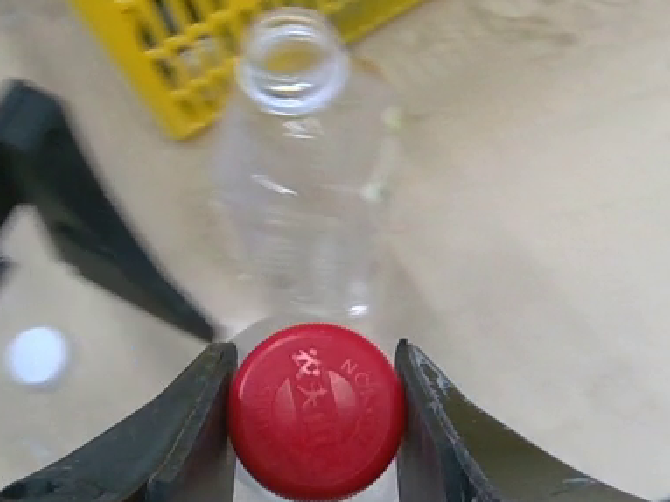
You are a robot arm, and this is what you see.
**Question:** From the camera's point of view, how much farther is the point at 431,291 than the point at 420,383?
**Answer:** 343 millimeters

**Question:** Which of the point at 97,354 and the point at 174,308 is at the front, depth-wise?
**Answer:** the point at 174,308

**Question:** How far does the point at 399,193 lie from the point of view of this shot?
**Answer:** 489 millimeters

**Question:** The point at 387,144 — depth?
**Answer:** 315 millimeters

